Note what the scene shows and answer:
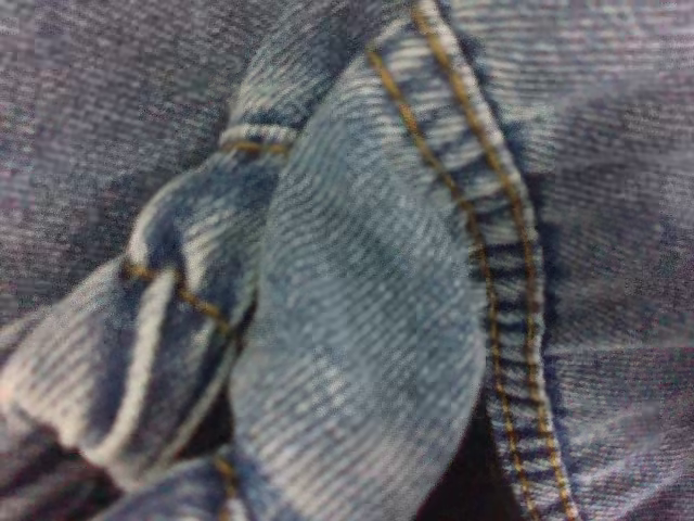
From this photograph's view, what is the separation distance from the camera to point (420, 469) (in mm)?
85
